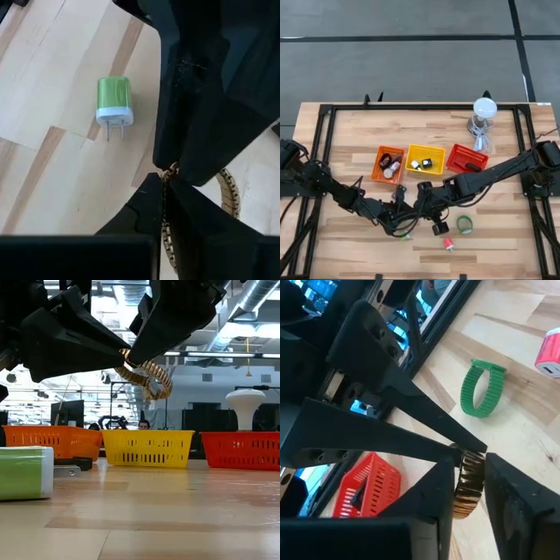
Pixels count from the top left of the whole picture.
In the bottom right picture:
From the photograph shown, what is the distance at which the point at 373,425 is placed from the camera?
110 millimetres

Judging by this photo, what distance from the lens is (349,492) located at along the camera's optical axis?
43.4cm

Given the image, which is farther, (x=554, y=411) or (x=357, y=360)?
(x=554, y=411)

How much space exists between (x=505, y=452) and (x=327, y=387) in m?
0.178

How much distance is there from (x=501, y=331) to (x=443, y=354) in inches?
5.89

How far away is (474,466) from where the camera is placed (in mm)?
111

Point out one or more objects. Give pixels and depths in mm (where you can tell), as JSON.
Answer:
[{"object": "pink charger", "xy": [558, 351], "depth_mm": 201}, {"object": "green ring", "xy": [481, 389]}]

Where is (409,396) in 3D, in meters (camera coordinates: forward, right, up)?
(0.111, -0.004, 0.010)

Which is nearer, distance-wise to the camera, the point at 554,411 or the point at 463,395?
the point at 554,411

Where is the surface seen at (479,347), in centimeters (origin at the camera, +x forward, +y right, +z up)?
(37.4, 9.0, 11.0)

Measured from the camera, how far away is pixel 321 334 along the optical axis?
114 mm

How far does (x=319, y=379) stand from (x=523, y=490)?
9.9 centimetres

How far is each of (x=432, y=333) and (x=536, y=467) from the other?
0.394m

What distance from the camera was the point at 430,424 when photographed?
111 mm

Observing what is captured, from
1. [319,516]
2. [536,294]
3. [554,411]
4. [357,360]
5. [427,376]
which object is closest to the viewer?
[357,360]

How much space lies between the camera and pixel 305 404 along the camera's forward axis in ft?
0.329

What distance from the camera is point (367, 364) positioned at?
0.352ft

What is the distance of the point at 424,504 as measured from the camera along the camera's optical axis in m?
0.063
